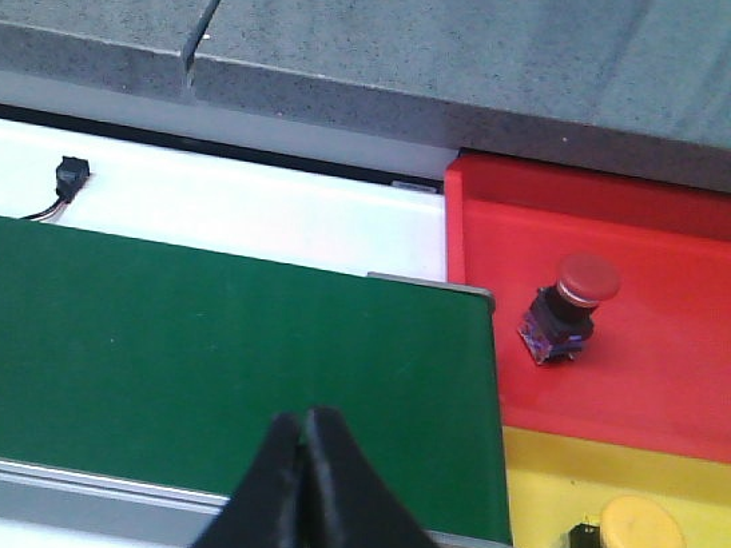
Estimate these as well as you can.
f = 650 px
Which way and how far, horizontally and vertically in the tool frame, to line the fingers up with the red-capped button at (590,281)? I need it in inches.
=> right by 6.7 in; down by 2.5 in
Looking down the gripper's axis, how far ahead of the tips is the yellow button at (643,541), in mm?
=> ~131 mm
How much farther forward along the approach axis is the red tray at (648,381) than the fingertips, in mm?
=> ~283 mm
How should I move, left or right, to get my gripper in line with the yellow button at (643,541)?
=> right
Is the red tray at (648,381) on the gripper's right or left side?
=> right
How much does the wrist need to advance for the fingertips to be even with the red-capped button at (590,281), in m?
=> ~0.264 m
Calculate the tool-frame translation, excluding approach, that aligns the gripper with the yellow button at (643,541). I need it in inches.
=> right by 5.8 in; down by 5.4 in
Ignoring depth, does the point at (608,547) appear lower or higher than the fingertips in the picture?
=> lower
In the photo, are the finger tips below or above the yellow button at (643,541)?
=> above
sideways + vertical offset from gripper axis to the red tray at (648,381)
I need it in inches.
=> right by 9.0 in; down by 5.6 in
